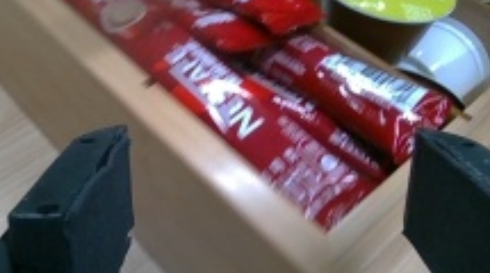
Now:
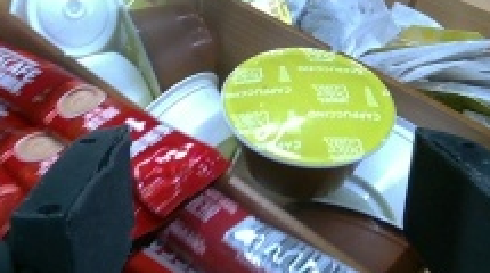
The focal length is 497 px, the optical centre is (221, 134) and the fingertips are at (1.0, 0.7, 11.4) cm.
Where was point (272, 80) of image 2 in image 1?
out of view
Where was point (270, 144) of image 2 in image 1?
[358, 3]
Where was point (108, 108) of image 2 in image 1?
out of view
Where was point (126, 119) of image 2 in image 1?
out of view
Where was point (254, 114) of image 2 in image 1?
out of view
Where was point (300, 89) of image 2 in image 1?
out of view
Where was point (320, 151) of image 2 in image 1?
[398, 11]
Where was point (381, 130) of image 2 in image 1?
[446, 6]
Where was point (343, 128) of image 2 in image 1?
[416, 0]
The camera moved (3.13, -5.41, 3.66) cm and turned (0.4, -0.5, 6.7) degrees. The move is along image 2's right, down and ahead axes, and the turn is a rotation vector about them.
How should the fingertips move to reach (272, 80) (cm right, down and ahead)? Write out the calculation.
Same point in image 1: out of view, so can't triangulate
Depth by eye ≈ 15.7 cm
Right of the camera = (x - centre x) * depth / focal length = (272 - 221) * 15.7 / 497 = 1.6 cm
Down from the camera = (y - centre y) * depth / focal length = (80 - 134) * 15.7 / 497 = -1.7 cm
From the fingertips = (right, down, depth) - fingertips = (1.6, -1.7, 15.7) - (1.0, 0.7, 11.4) = (0.6, -2.4, 4.3) cm
Would closing now pinch that exact spot? no
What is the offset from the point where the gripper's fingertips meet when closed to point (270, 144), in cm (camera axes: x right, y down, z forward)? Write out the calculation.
Same point in image 1: (358, 3)
Lens distortion: small
Corrected for the turn = (358, 3) rotated by (-0.4, 0.5, -6.7) degrees = (346, -9)
Parallax in y = -9 - 144 = -153 px
Pixels from centre = -9 - 134 = -143 px
Depth = (focal length * move down - pixels from centre * move ahead) / parallax = (497 * (-5.41) - (-143) * 3.66) / (-153) = (-2688.77 - (-523.38)) / (-153) = -2165.39 / (-153) = 14.2 cm
Right of the camera = (x - centre x) * depth / focal length = (270 - 221) * 14.2 / 497 = 1.4 cm
Down from the camera = (y - centre y) * depth / focal length = (144 - 134) * 14.2 / 497 = 0.3 cm
From the fingertips = (right, down, depth) - fingertips = (1.4, 0.3, 14.2) - (1.0, 0.7, 11.4) = (0.4, -0.4, 2.8) cm
Would closing now pinch that exact spot? no
